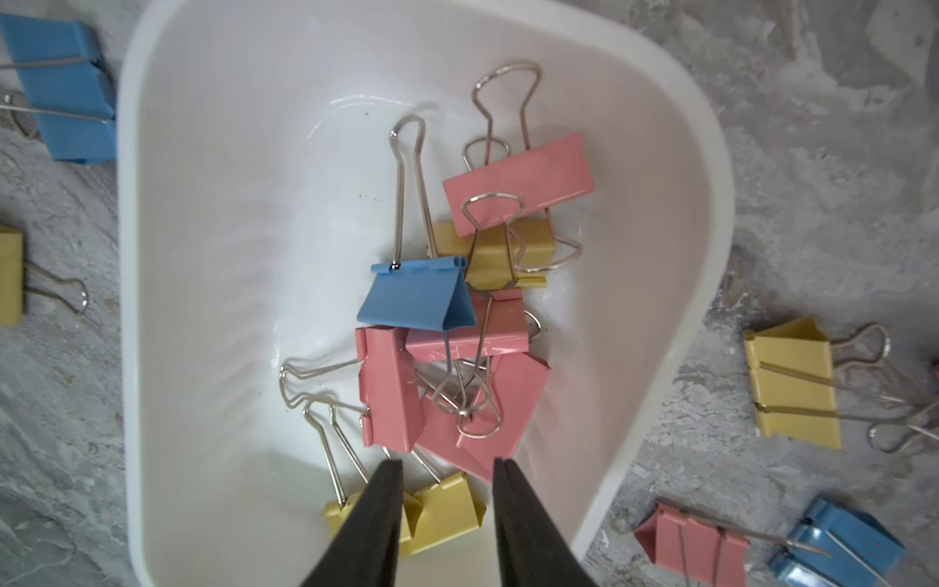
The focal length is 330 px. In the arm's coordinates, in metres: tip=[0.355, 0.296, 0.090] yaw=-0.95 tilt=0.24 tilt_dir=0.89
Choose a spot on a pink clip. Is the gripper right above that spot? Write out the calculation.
Pink clip: at (386, 373)
Spot straight below the gripper: (461, 370)
Gap right in the image ≈ -0.032 m
Gap up in the image ≈ 0.004 m
Image right, in the arm's axes = (cos(yaw), sin(yaw)) = (cos(-0.95), sin(-0.95)) = (0.582, -0.813)
Image up, in the arm's axes = (-sin(yaw), cos(yaw)) = (0.813, 0.582)
Move = gap right × image right + gap up × image up = -0.032 × (0.582, -0.813) + 0.004 × (0.813, 0.582) = (-0.015, 0.028) m
Target = tip + move = (0.355, 0.296) + (-0.015, 0.028) = (0.340, 0.324) m
Length of the move = √((-0.015)² + 0.028²) = 0.032 m
Lined up (within 0.02 m)? 0.032 ≥ 0.02, so no
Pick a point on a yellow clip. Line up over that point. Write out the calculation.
Yellow clip: at (451, 516)
Spot straight below the gripper: (461, 370)
Gap right in the image ≈ -0.003 m
Gap up in the image ≈ -0.079 m
Image right, in the arm's axes = (cos(yaw), sin(yaw)) = (cos(-0.95), sin(-0.95)) = (0.582, -0.813)
Image up, in the arm's axes = (-sin(yaw), cos(yaw)) = (0.813, 0.582)
Move = gap right × image right + gap up × image up = -0.003 × (0.582, -0.813) + (-0.079) × (0.813, 0.582) = (-0.066, -0.044) m
Target = tip + move = (0.355, 0.296) + (-0.066, -0.044) = (0.289, 0.252) m
Length of the move = √((-0.066)² + (-0.044)²) = 0.079 m
Lined up before the move (within 0.02 m)? 0.079 ≥ 0.02, so no
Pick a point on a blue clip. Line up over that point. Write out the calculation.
Blue clip: at (839, 530)
Spot straight below the gripper: (461, 370)
Gap right in the image ≈ 0.194 m
Gap up in the image ≈ -0.079 m
Image right, in the arm's axes = (cos(yaw), sin(yaw)) = (cos(-0.95), sin(-0.95)) = (0.582, -0.813)
Image up, in the arm's axes = (-sin(yaw), cos(yaw)) = (0.813, 0.582)
Move = gap right × image right + gap up × image up = 0.194 × (0.582, -0.813) + (-0.079) × (0.813, 0.582) = (0.049, -0.204) m
Target = tip + move = (0.355, 0.296) + (0.049, -0.204) = (0.404, 0.092) m
Length of the move = √(0.049² + (-0.204)²) = 0.210 m
Lined up before the move (within 0.02 m)? 0.210 ≥ 0.02, so no
